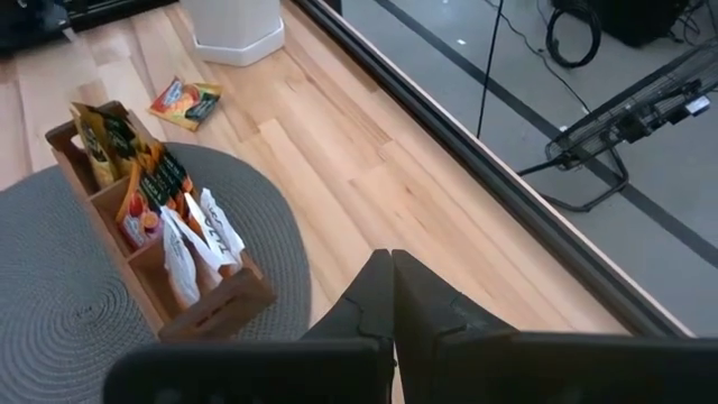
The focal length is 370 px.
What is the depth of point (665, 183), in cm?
137.0
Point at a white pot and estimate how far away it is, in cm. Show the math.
Position in the image: (238, 24)
Endpoints: (194, 33), (283, 33)
Apparent span = 283 - 194 = 89 px
Actual span ≈ 11.1 cm
Depth = focal length × actual span / apparent span = 370 × 11.1 / 89 = 46.1 cm
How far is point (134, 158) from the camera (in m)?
0.313
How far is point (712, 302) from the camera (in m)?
1.118
